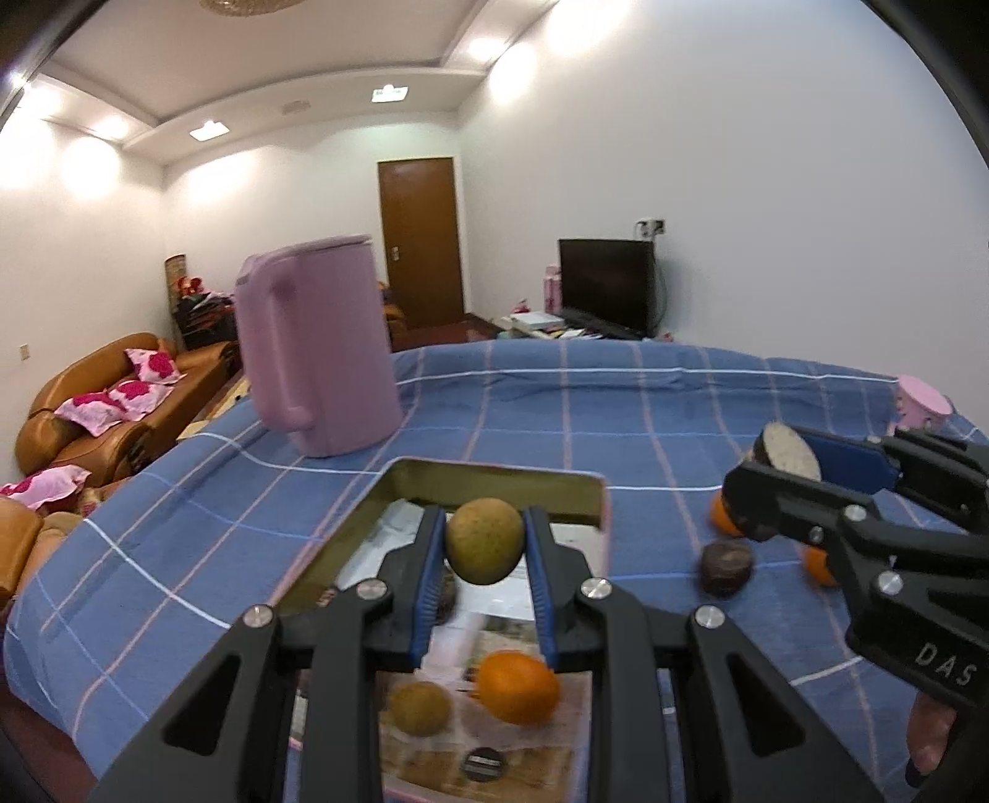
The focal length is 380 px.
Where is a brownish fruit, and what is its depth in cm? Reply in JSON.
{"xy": [421, 708], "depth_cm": 12.4}
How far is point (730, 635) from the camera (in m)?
0.057
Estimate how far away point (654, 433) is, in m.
0.360
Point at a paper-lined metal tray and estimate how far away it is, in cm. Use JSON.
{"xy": [495, 479], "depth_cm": 25.3}
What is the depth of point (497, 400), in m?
0.432
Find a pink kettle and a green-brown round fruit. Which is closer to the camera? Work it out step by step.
Pink kettle: at (319, 346), depth ≈ 32.4 cm
Green-brown round fruit: at (484, 539), depth ≈ 10.5 cm
Comparison: 10.5 < 32.4
Closer to the camera: green-brown round fruit
